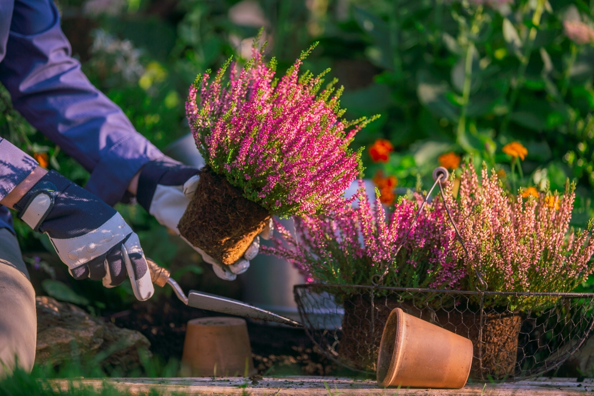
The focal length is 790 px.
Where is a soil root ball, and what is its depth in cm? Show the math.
Position in the image: (221, 218)
Endpoints: (200, 173), (243, 254)
Span in pixels = √((243 - 200)² + (254 - 173)²) = 92 px
Real span ≈ 11.9 cm
Distance from the camera = focal length · real span / span in pixels = 790 · 11.9 / 92 = 102.2 cm
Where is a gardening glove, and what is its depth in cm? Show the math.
Position in the image: (87, 233)
Endpoints: (32, 188), (153, 291)
Span in pixels = √((153 - 32)² + (291 - 188)²) = 159 px
Real span ≈ 20.2 cm
Distance from the camera = focal length · real span / span in pixels = 790 · 20.2 / 159 = 100.4 cm
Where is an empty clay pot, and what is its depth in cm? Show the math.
Position in the image: (421, 354)
Endpoints: (379, 344), (470, 366)
Span in pixels = √((470 - 379)² + (366 - 344)²) = 94 px
Real span ≈ 11.1 cm
Distance from the camera = focal length · real span / span in pixels = 790 · 11.1 / 94 = 93.3 cm
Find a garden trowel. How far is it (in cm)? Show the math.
Position in the image: (213, 299)
Endpoints: (150, 276), (300, 326)
Span in pixels = √((300 - 150)² + (326 - 276)²) = 158 px
Real span ≈ 20.7 cm
Distance from the camera = focal length · real span / span in pixels = 790 · 20.7 / 158 = 103.5 cm
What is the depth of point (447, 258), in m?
1.006
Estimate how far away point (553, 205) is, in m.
1.060
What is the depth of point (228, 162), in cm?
97.9
